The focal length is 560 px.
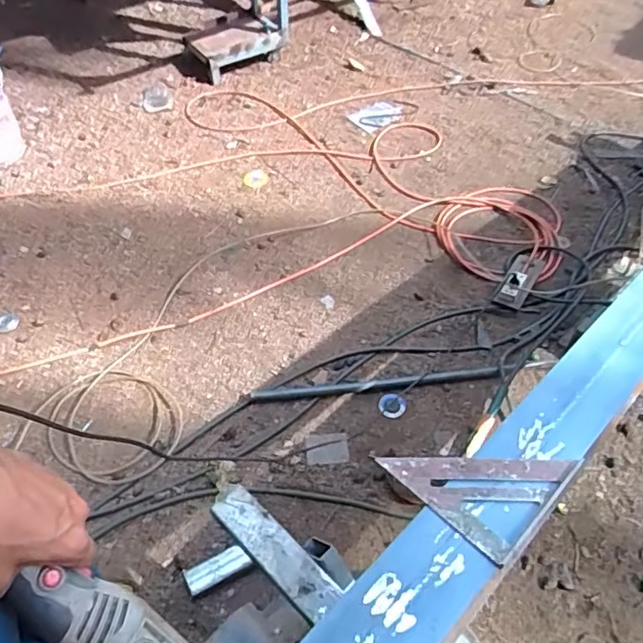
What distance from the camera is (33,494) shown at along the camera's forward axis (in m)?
0.40

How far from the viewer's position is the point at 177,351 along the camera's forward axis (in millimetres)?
1655

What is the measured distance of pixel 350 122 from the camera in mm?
2432

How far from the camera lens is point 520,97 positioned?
2.57 metres

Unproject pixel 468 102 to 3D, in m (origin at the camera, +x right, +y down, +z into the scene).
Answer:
(0.670, -0.996, 2.563)

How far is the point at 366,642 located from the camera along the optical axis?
21.68 inches

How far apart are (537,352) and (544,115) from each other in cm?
133.9

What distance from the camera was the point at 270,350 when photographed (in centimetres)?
166.4

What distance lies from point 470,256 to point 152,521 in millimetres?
1296

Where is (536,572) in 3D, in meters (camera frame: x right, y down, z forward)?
(0.489, 0.570, 1.279)

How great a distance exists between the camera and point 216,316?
1734 millimetres

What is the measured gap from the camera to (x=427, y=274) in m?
1.88

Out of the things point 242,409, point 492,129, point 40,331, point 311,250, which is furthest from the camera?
point 492,129

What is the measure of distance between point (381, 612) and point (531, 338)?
1295 mm

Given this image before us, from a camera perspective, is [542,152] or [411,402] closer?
[411,402]

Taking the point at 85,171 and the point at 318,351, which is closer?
the point at 318,351

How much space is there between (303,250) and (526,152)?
1.09m

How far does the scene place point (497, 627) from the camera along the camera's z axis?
1.21m

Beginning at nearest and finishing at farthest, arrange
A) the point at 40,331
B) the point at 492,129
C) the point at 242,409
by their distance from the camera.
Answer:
1. the point at 242,409
2. the point at 40,331
3. the point at 492,129

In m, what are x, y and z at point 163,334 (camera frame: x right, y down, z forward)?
(-0.474, 0.039, 1.692)

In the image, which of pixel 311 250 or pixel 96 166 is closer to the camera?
pixel 311 250

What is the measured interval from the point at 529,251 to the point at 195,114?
4.984 ft

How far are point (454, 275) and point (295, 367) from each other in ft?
2.12
